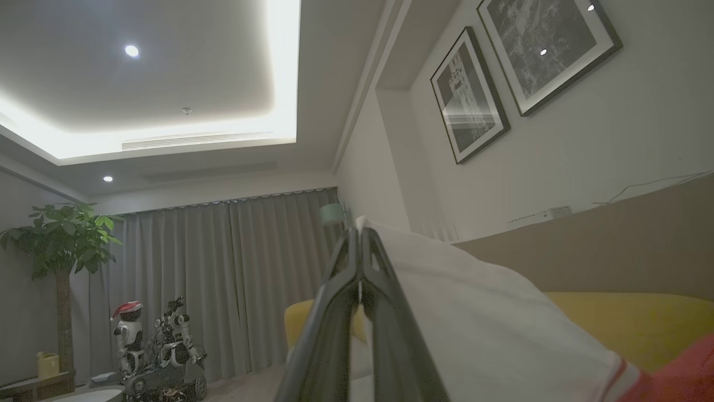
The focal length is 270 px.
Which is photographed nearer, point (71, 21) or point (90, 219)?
point (71, 21)

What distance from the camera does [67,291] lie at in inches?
89.41

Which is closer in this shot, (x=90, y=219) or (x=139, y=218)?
(x=90, y=219)

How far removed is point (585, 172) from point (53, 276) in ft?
12.627

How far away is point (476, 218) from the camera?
1.590 m

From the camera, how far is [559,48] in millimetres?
975

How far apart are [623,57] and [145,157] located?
11.719 ft

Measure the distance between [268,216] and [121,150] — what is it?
1.637 m

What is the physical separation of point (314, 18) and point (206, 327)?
320.0cm

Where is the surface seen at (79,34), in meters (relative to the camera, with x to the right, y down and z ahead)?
(-1.703, -1.094, 1.553)

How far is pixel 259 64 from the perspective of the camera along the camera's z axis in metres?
2.064

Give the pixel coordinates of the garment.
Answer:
[474, 312]

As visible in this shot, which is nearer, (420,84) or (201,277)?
(420,84)

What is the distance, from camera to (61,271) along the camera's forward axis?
90.41 inches

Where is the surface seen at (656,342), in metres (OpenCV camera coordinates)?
(0.494, 0.214, 0.418)

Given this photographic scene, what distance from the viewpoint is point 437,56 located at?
1.701 m

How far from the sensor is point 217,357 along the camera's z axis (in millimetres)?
2979

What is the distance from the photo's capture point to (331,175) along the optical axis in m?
3.872
